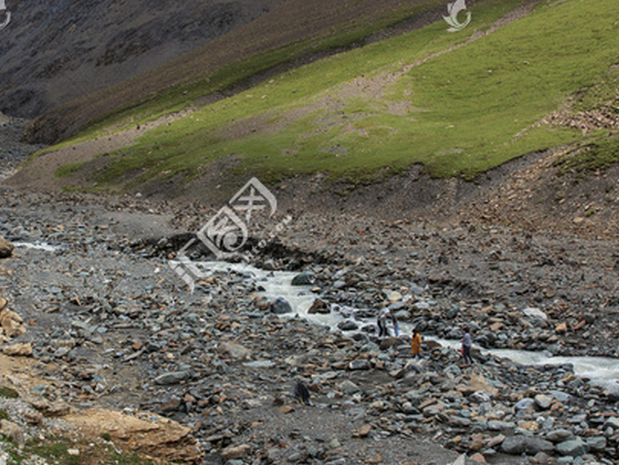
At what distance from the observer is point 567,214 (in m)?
48.7

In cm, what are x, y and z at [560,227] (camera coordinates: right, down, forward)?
(1505, -31, 4775)

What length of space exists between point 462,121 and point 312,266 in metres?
34.3

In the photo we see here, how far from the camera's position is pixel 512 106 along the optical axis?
233 feet

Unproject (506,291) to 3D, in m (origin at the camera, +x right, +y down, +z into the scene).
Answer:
(8.51, 2.58, 34.09)

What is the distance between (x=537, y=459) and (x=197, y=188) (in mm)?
53971

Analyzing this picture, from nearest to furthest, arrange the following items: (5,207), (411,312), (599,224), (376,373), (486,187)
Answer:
(376,373), (411,312), (599,224), (486,187), (5,207)

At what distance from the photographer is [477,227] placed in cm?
4959

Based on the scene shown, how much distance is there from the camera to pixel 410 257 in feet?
135

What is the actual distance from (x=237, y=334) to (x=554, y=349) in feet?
38.6

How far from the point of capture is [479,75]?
82.4 meters

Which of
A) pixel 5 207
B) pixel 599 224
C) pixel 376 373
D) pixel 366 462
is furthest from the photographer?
pixel 5 207

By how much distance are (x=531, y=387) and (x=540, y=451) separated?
4.08 meters

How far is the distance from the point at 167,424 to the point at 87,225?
44044 mm

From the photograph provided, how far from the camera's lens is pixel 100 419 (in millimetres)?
16500

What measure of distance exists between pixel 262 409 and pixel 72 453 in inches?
376

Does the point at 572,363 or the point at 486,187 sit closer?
the point at 572,363

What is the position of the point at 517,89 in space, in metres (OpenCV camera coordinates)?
(19.63, -13.65, 74.94)

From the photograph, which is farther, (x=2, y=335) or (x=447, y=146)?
(x=447, y=146)

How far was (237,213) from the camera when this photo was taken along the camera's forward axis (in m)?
60.4

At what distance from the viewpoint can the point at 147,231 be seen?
53920 millimetres

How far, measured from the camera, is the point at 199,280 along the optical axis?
3936cm

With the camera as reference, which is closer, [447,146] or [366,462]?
[366,462]
